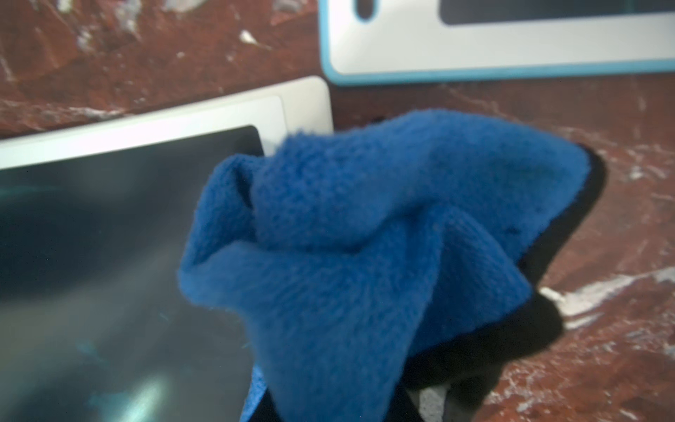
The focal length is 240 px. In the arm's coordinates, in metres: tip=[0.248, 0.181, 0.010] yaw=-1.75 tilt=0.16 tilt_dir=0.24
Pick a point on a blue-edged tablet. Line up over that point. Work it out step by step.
Blue-edged tablet: at (474, 54)
Spot straight below the gripper: (334, 333)
Error right in the image ≈ 0.036 m
Error up in the image ≈ 0.094 m
Image right, in the arm's axes = (cos(yaw), sin(yaw)) = (cos(-1.75), sin(-1.75)) = (-0.178, -0.984)
Image up, in the arm's axes = (-sin(yaw), cos(yaw)) = (0.984, -0.178)
Move = error right × image right + error up × image up = 0.036 × (-0.178, -0.984) + 0.094 × (0.984, -0.178) = (0.086, -0.052) m
Target = tip + move = (0.248, 0.181) + (0.086, -0.052) = (0.334, 0.129) m
Distance to move = √(0.086² + (-0.052)²) = 0.100 m
Lined up already (within 0.02 m)? 0.100 ≥ 0.02, so no
